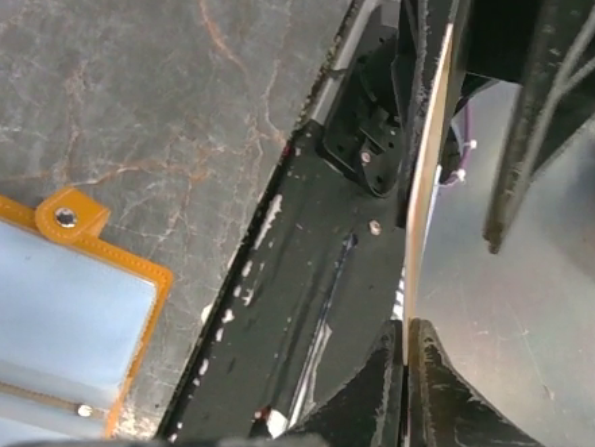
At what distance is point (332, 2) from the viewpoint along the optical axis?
514mm

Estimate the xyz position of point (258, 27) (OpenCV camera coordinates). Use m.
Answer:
(-0.026, -0.143, 0.452)

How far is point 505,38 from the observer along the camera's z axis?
0.177 meters

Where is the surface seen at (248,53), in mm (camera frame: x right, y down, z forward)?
(-32, -120, 436)

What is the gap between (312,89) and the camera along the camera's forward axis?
1.509 feet

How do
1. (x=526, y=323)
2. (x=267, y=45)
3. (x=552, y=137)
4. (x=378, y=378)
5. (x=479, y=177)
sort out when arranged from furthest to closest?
(x=479, y=177) → (x=526, y=323) → (x=267, y=45) → (x=552, y=137) → (x=378, y=378)

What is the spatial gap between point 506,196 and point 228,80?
1.046 feet

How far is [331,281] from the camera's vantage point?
40.0cm

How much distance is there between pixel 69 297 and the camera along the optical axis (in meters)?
0.294

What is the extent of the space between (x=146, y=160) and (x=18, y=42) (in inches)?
3.31

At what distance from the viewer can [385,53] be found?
0.464 metres

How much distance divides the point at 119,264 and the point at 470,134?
368mm

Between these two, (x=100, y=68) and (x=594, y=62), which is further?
(x=100, y=68)

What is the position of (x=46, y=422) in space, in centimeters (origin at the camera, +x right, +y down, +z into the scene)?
(-10.8, 8.8, 27.7)

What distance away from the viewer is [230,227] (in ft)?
1.222

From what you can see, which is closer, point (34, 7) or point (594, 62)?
point (594, 62)

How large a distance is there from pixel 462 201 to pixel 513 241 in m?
0.076

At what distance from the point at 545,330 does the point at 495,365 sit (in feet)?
0.299

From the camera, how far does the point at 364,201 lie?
1.443 ft

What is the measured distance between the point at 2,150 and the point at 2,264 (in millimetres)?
64

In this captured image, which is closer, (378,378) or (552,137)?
(378,378)

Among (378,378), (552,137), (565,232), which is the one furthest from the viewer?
(565,232)

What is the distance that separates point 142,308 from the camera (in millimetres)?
310
